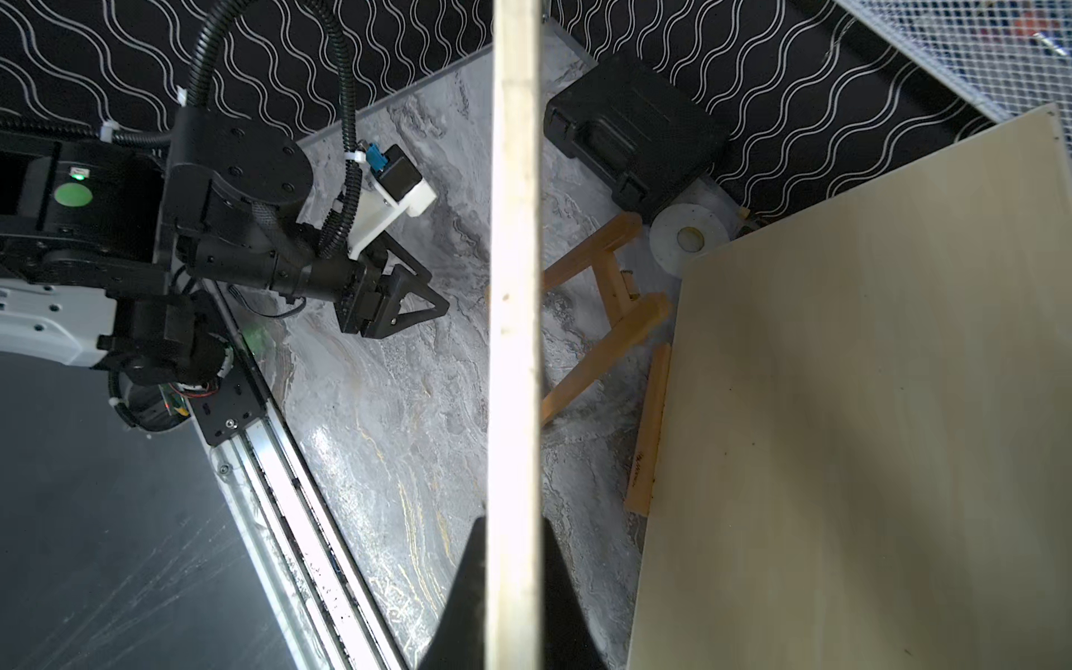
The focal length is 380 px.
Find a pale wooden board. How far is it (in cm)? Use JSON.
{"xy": [861, 520], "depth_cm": 25.7}
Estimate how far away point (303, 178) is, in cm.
24.6
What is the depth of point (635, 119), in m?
0.574
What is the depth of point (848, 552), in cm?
25.7
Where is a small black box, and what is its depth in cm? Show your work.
Pixel: (623, 121)
Edges: (578, 78), (688, 183)
Apparent size = √((688 − 578)² + (183 − 78)²) = 152 px
Actual size ≈ 23.2 cm
Distance = focal length × actual size ÷ apparent size = 380 × 23.2 ÷ 152 = 58.0 cm
